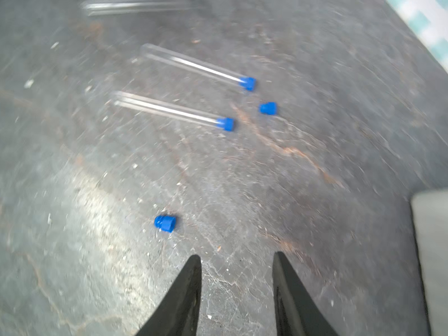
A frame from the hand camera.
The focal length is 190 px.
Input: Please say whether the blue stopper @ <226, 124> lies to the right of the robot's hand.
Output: no
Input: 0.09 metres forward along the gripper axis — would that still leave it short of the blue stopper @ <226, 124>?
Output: yes
